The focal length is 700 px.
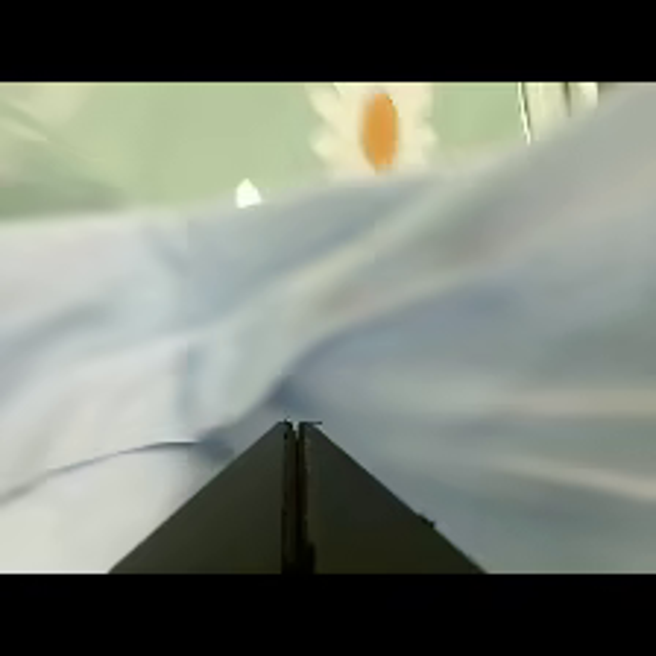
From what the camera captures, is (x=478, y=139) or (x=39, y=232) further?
(x=478, y=139)

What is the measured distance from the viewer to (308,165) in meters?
0.348

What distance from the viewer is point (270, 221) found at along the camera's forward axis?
1.086ft

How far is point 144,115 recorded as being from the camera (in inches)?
10.42

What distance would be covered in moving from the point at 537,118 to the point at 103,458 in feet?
1.464

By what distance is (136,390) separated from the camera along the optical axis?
291mm

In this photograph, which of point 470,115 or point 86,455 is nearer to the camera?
point 86,455

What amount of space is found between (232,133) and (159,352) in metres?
0.099

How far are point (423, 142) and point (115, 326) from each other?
0.244m

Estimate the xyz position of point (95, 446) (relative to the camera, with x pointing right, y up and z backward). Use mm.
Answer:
(-84, -43, -280)

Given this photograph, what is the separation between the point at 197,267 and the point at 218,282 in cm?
1.4

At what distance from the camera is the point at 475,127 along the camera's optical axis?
48.2 centimetres

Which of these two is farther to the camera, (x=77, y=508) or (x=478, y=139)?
(x=478, y=139)

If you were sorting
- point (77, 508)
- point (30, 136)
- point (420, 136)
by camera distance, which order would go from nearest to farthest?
point (30, 136) < point (77, 508) < point (420, 136)

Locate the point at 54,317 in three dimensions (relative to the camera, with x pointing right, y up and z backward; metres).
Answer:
(-0.091, 0.008, -0.253)

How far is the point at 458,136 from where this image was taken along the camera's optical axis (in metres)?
0.465

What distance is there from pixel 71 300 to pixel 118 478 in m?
0.081

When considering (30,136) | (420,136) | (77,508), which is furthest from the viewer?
(420,136)

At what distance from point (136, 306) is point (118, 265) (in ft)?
0.065

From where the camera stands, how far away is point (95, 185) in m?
0.254

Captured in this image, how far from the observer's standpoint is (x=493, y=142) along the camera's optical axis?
508 mm

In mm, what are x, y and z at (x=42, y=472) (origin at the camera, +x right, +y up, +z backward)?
(-98, -50, -263)

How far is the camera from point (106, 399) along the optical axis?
0.279 meters
